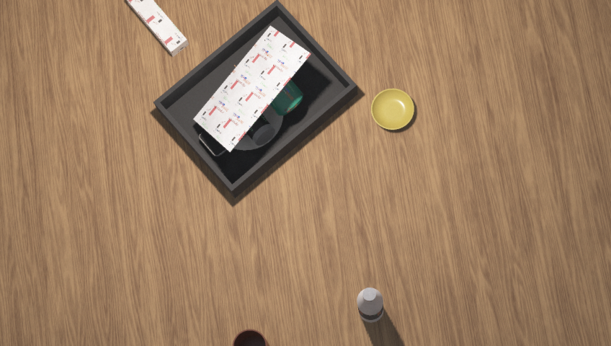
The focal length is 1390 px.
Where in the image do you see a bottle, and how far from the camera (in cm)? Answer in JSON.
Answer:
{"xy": [370, 305], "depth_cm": 314.5}

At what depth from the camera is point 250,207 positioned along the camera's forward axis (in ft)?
11.155

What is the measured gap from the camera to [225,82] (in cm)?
340.6

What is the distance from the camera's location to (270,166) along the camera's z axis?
3.411 metres

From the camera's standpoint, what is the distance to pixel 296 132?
11.029 ft

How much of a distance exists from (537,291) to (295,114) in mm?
731

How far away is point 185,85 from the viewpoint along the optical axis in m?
3.434

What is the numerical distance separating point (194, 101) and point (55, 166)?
37.9cm

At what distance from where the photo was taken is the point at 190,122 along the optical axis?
3460mm

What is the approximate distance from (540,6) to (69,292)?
1364 mm

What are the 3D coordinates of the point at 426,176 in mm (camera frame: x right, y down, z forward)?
(294, 10, 3392)

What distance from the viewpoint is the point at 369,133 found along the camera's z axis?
134.96 inches

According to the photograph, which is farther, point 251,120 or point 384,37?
point 384,37

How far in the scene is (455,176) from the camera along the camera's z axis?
11.116ft

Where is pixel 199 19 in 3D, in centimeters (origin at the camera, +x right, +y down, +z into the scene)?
(-26.8, -39.0, 353.0)

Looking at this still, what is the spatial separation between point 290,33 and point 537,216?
767mm

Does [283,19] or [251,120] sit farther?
[283,19]
